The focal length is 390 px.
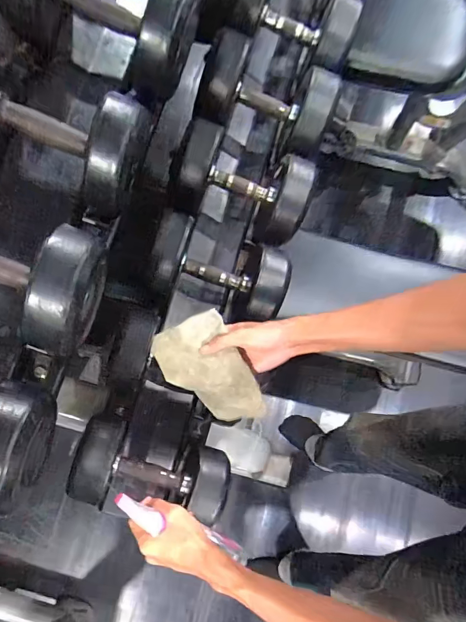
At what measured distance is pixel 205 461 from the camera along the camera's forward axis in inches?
27.07

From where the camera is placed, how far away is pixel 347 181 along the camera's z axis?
1774mm

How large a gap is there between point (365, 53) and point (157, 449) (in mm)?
1257

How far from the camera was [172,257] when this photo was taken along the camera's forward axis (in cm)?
79.1

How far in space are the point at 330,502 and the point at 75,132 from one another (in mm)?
1337

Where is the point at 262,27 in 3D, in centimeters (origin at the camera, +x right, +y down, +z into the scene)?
(5.0, -64.3, 112.3)

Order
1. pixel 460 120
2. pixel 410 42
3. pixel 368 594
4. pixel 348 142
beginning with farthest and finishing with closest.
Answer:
pixel 348 142
pixel 460 120
pixel 410 42
pixel 368 594

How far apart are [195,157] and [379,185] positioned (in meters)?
1.141

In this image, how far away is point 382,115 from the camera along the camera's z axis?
189.3 cm

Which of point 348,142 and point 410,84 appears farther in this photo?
point 348,142

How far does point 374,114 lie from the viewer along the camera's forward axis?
6.187 ft

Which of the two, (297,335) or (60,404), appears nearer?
(297,335)

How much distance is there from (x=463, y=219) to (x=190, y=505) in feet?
5.576

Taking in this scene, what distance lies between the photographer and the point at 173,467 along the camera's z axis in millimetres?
748

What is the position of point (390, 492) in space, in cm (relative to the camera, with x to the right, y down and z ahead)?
(52.6, 62.8, 131.0)

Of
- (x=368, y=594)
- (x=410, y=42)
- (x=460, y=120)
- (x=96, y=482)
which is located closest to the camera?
(x=96, y=482)

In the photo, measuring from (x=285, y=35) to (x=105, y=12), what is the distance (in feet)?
2.022

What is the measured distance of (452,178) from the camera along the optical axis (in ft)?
6.060

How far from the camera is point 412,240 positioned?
179.5 centimetres

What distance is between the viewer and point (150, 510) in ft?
1.448

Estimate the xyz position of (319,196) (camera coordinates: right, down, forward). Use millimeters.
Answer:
(316, -416, 1757)

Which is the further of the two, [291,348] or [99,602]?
[99,602]

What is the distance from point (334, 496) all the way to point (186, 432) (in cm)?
82.9
